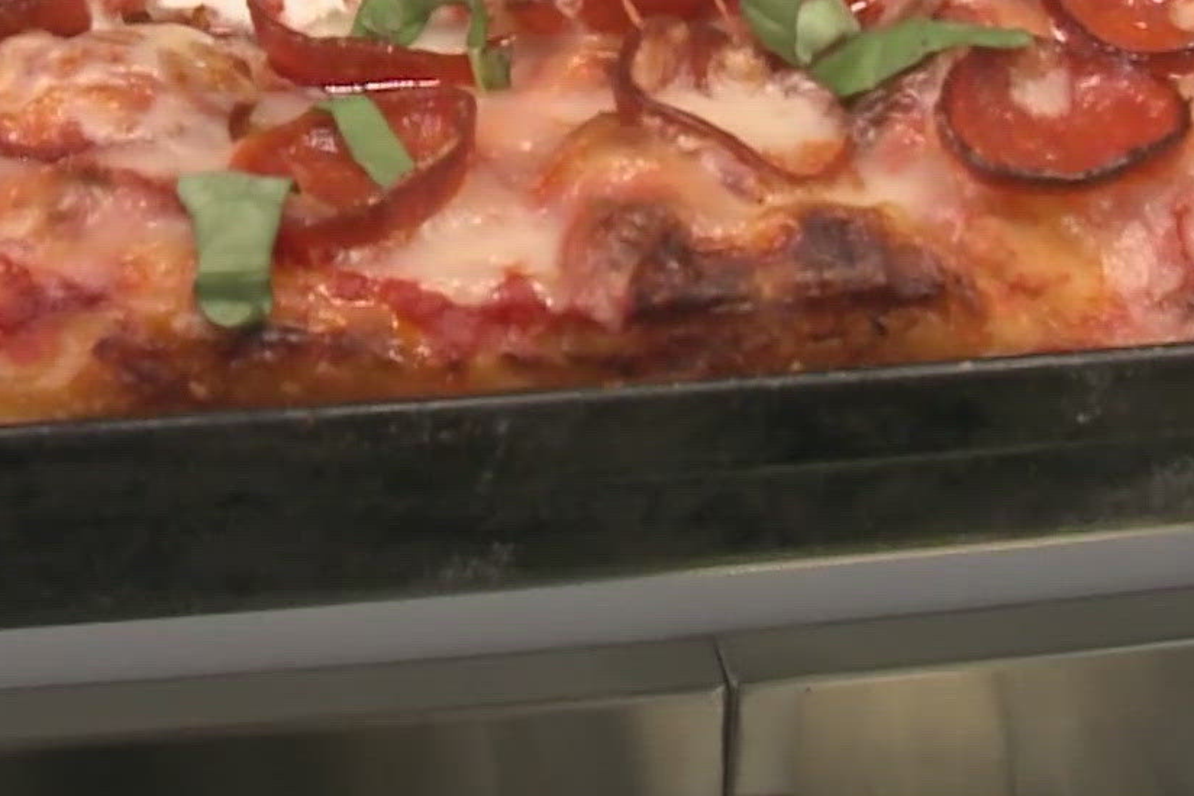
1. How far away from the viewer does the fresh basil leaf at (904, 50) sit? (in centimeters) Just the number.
37.6
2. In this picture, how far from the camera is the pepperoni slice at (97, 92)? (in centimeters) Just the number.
37.2
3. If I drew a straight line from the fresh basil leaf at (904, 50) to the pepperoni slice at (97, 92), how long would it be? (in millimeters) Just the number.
107
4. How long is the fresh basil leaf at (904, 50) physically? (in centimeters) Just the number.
3.0
